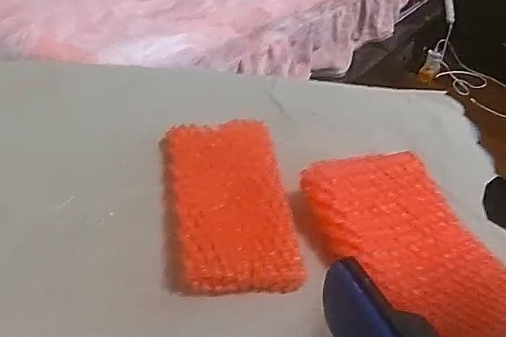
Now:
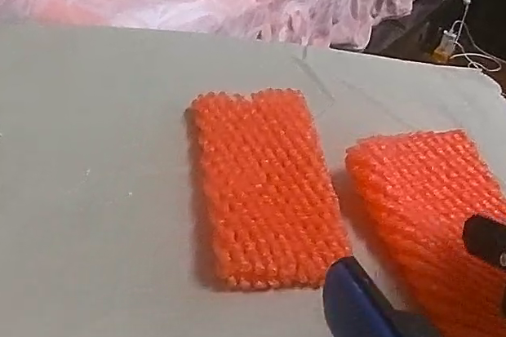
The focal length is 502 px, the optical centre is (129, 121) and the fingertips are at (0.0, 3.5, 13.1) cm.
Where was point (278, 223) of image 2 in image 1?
[237, 236]
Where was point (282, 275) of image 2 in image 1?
[239, 280]
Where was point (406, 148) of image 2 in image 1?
[356, 169]
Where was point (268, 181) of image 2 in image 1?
[230, 201]
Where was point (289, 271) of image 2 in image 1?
[244, 277]
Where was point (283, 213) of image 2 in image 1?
[242, 228]
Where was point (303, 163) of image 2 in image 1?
[262, 185]
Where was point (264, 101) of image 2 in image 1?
[229, 131]
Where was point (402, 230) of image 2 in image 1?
[349, 242]
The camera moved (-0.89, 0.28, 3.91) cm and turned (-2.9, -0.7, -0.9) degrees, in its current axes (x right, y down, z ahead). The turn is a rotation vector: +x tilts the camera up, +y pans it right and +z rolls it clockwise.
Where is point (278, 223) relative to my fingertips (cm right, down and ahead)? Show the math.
Same point in image 1: (237, 236)
Lens distortion: too large to triangulate
Estimated depth ≈ 21.6 cm
Right of the camera ≈ 6.7 cm
Down from the camera ≈ 4.6 cm
From the fingertips = (right, down, depth) − fingertips = (6.7, 4.6, 21.6) − (0.0, 3.5, 13.1) = (6.7, 1.1, 8.5) cm
Between the fingers? no
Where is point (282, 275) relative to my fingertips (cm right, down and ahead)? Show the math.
Same point in image 1: (239, 280)
Lens distortion: too large to triangulate
Estimated depth ≈ 19.7 cm
Right of the camera ≈ 6.4 cm
Down from the camera ≈ 6.5 cm
From the fingertips = (right, down, depth) − fingertips = (6.4, 6.5, 19.7) − (0.0, 3.5, 13.1) = (6.4, 3.0, 6.6) cm
Between the fingers? no
